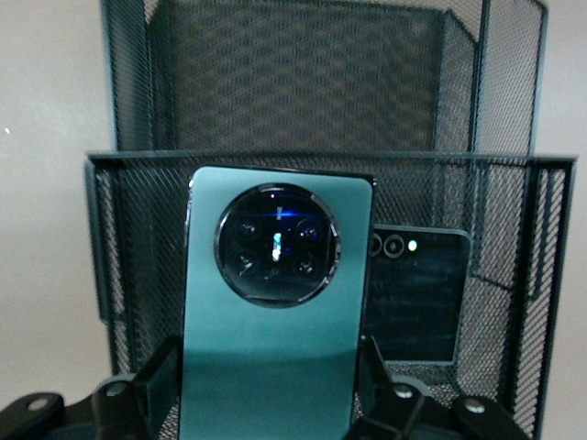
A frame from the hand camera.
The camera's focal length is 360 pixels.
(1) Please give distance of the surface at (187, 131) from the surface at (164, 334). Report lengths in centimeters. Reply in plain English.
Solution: Looks like 16.7 centimeters.
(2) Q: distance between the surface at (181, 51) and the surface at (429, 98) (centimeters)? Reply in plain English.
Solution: Looks like 22.3 centimeters.
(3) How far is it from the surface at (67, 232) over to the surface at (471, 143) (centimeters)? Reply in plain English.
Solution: I get 34.3 centimeters.
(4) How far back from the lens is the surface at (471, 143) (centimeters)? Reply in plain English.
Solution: Estimated at 27.2 centimeters.
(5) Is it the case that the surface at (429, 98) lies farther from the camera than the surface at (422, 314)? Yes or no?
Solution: yes
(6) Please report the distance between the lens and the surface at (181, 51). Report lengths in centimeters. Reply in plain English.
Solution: I'd say 29.3 centimeters.
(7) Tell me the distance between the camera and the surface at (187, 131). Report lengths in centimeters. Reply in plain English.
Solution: I'd estimate 30.4 centimeters.
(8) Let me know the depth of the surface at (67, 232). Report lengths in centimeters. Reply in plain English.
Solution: It's 30.6 centimeters away.
